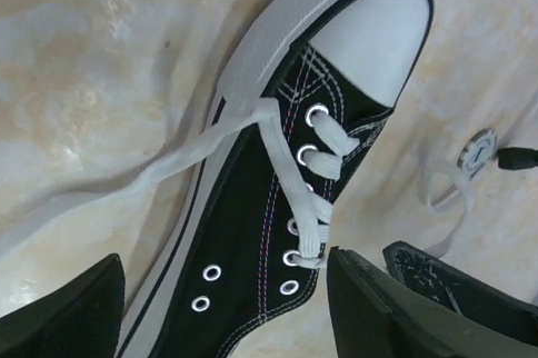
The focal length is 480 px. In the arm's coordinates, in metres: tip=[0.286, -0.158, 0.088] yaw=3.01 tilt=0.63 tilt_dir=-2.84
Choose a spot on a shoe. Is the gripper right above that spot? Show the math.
Shoe: at (319, 66)
Where the gripper would land: (130, 157)
Offset right in the image ≈ 0.063 m
Offset up in the image ≈ 0.039 m
Image right, in the arm's axes = (cos(yaw), sin(yaw)) = (cos(3.01), sin(3.01)) = (-0.991, 0.131)
Image up, in the arm's axes = (-sin(yaw), cos(yaw)) = (-0.131, -0.991)
Move = offset right · image right + offset up · image up = 0.063 · (-0.991, 0.131) + 0.039 · (-0.131, -0.991) = (-0.068, -0.030) m
New position = tip + move = (0.286, -0.158) + (-0.068, -0.030) = (0.218, -0.188) m
Distance to move = √((-0.068)² + (-0.030)²) = 0.074 m
Lined up (within 0.02 m)? 0.074 ≥ 0.02, so no
